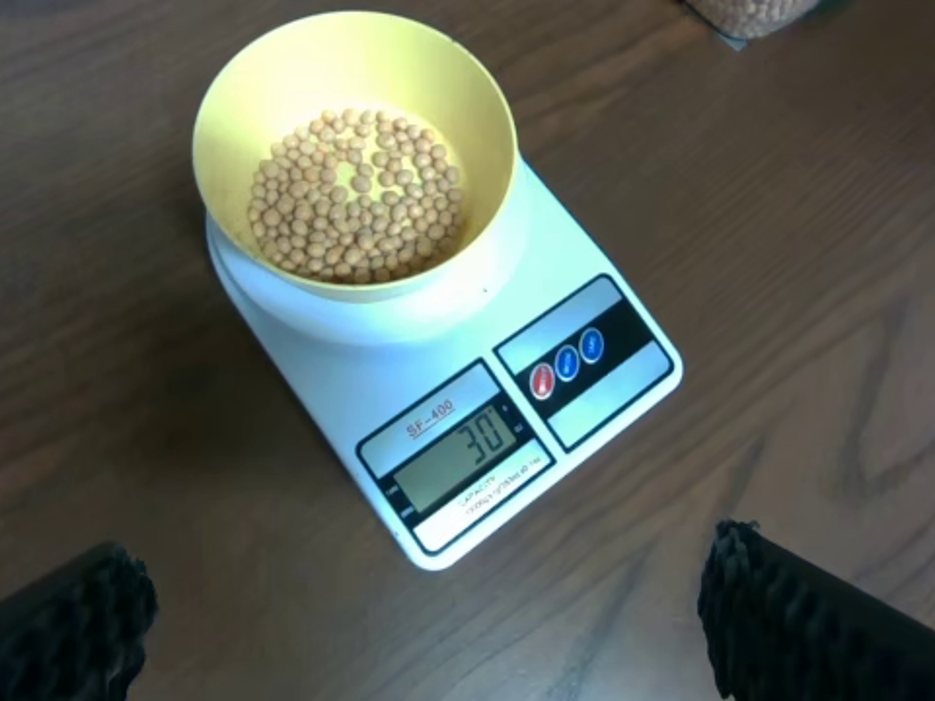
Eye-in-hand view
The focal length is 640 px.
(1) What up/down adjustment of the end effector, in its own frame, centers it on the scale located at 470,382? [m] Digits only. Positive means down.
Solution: 0.059
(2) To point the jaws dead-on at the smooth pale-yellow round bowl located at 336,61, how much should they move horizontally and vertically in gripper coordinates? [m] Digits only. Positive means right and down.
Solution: -0.037, -0.065
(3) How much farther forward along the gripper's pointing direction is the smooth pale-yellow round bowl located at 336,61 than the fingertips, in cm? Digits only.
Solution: 21.8
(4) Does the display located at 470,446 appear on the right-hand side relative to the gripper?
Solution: yes
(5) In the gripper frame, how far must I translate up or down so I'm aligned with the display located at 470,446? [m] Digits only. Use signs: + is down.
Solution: 0.081
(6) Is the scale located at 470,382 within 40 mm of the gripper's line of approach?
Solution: no
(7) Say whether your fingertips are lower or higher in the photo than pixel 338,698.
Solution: higher
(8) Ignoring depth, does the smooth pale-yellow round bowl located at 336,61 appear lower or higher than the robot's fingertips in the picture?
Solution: higher
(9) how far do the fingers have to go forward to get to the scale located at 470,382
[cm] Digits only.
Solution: 16.8
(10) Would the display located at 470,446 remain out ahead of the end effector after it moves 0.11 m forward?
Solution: yes
